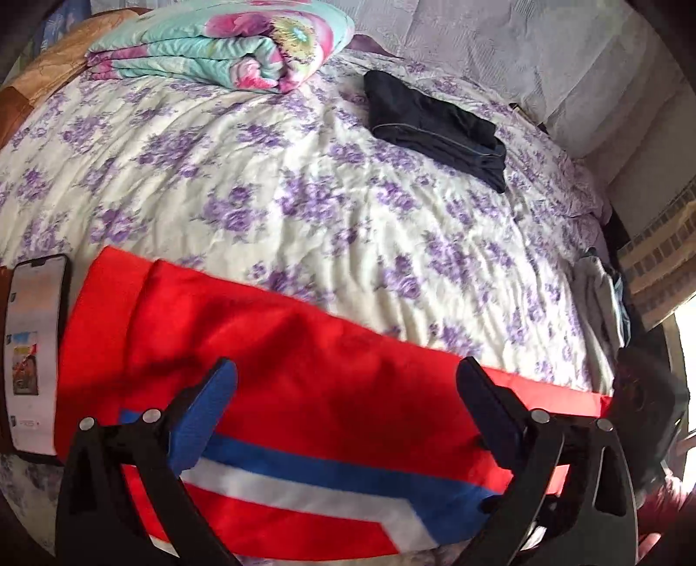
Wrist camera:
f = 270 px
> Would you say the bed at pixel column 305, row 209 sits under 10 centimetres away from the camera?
No
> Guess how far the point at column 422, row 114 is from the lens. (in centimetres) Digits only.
37.7
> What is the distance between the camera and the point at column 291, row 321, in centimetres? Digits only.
13.6
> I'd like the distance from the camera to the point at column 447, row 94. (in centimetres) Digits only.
46.9
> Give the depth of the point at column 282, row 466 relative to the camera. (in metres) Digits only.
0.118
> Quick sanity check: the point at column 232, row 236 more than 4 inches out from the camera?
Yes
